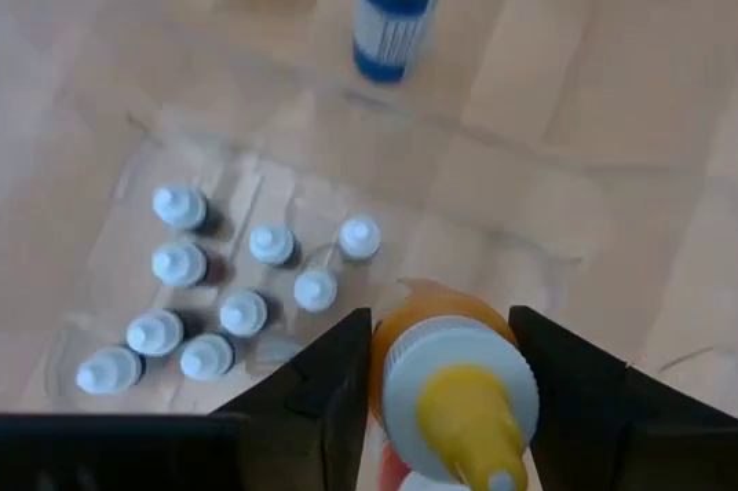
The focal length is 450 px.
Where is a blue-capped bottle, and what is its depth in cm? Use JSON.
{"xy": [390, 26], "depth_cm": 18.3}
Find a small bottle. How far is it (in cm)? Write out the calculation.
Position in the image: (109, 372)
Edge pixels: (109, 348), (109, 392)
Size in pixels = 392 - 348 = 44 px
True size ~ 1.6 cm
Depth = focal length * true size / size in pixels = 450 * 1.6 / 44 = 16.4 cm
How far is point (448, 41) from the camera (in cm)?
24.5
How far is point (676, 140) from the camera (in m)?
0.26
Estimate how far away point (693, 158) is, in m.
0.26
